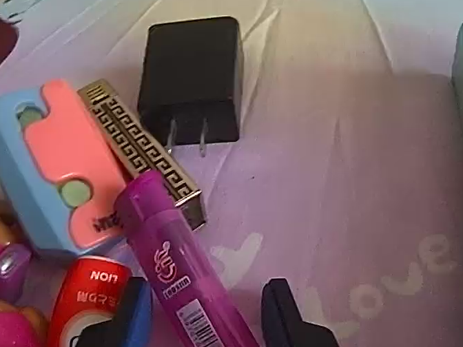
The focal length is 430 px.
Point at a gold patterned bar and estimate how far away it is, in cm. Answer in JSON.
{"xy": [147, 153], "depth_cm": 15.1}
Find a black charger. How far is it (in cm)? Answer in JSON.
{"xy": [191, 80], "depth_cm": 16.1}
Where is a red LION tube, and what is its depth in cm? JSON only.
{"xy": [85, 299], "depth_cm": 11.7}
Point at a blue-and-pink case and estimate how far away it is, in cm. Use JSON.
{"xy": [48, 169], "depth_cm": 13.9}
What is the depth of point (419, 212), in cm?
13.5
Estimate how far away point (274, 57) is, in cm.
19.7
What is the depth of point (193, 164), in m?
0.17
